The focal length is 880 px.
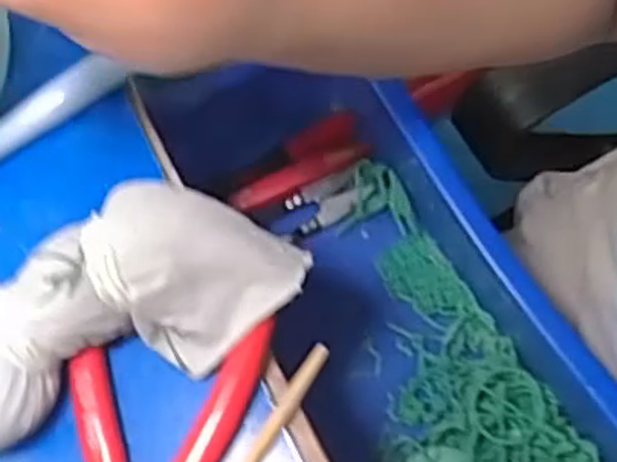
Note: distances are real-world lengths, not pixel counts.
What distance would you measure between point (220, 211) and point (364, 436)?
0.589 ft

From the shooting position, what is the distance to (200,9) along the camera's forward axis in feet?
0.75

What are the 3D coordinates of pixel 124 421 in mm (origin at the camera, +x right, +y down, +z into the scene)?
(-67, 69, 312)

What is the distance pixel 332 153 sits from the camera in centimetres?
47.8

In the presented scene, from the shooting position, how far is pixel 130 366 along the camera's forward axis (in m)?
0.32

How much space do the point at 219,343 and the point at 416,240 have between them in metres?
0.19

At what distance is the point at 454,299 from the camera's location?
0.46 m

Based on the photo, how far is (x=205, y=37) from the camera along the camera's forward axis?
0.23 metres

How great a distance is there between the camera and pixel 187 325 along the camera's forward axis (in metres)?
0.30

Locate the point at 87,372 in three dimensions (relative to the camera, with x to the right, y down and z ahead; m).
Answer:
(-0.079, 0.051, 0.311)

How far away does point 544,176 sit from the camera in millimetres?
597

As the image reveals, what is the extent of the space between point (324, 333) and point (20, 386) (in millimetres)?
204

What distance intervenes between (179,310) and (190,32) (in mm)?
107

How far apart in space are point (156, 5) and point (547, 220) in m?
0.36

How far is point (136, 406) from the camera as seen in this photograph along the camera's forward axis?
0.32 metres

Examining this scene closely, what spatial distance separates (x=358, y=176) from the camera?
0.48 meters

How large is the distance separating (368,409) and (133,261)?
19.9cm

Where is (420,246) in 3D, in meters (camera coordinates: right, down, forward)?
(0.059, 0.008, 0.471)
